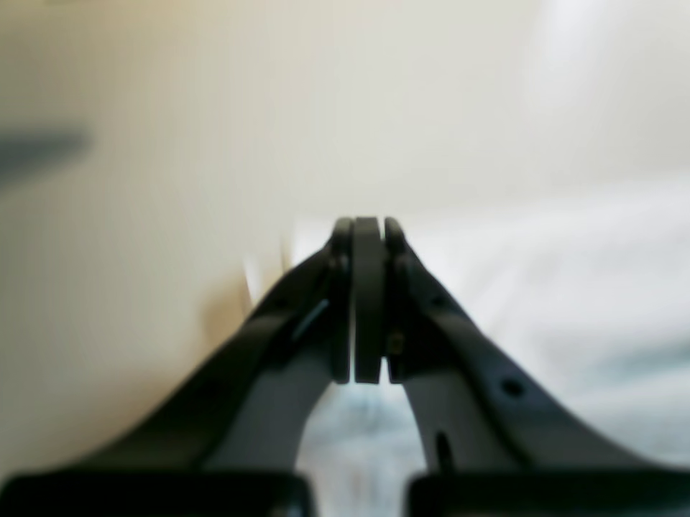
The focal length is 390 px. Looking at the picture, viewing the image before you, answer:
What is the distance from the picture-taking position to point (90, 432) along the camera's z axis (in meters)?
0.170

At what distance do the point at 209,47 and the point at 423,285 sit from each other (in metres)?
0.367

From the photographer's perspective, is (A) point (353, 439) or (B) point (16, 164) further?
(B) point (16, 164)

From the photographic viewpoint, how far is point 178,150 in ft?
0.917

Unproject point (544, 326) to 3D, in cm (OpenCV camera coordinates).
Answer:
(9.0, 3.1, 17.0)

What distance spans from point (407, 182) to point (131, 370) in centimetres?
17.3

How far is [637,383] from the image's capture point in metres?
0.152

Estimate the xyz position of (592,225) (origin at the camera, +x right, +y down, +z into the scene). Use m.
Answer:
(0.129, -0.017, 0.196)

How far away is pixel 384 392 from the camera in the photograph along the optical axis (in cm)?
16.3

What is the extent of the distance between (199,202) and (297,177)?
0.204 ft

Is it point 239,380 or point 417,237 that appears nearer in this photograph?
point 239,380

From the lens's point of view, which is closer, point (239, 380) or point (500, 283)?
point (239, 380)

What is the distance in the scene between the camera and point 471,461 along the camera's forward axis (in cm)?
6.4

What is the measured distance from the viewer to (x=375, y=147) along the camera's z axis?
0.253m

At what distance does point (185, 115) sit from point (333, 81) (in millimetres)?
116

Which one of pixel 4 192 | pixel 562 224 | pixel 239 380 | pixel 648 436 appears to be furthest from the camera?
pixel 4 192

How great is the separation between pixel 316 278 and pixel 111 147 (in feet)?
0.885

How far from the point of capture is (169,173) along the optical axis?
0.266 metres

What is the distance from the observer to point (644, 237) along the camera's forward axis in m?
0.188

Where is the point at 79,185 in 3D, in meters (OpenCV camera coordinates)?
(-0.179, -0.049, 0.272)

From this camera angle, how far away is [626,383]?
0.153 meters

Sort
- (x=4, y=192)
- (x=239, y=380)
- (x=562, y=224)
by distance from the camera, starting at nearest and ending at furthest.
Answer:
(x=239, y=380) < (x=562, y=224) < (x=4, y=192)

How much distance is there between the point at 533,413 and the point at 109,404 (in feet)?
0.599
